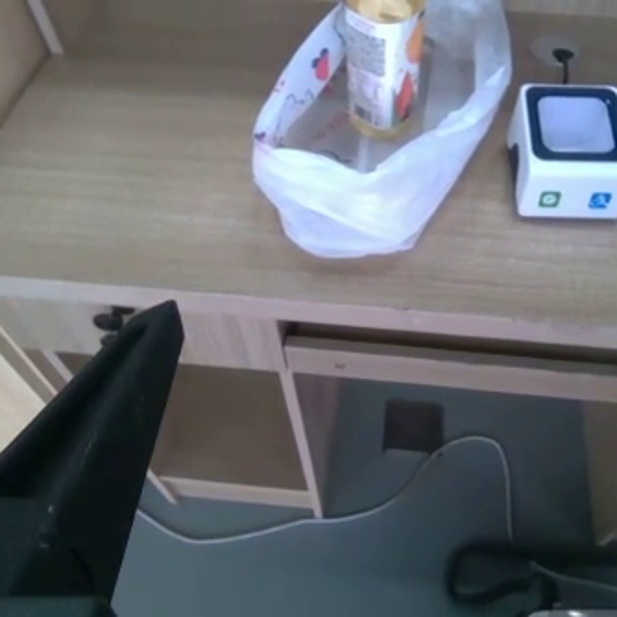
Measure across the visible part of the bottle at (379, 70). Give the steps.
Actual size ≈ 6.6 cm
Edges: (348, 70), (418, 70)
Size in the image = 418 - 348 = 70 px
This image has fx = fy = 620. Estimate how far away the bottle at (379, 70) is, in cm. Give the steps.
Depth = focal length × actual size / size in the image = 620 × 6.6 / 70 = 58.5 cm
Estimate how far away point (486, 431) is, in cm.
122.9
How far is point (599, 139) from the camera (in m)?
0.541
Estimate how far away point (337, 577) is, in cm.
108.5
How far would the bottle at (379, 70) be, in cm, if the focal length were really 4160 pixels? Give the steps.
Depth = focal length × actual size / size in the image = 4160 × 6.6 / 70 = 392.2 cm
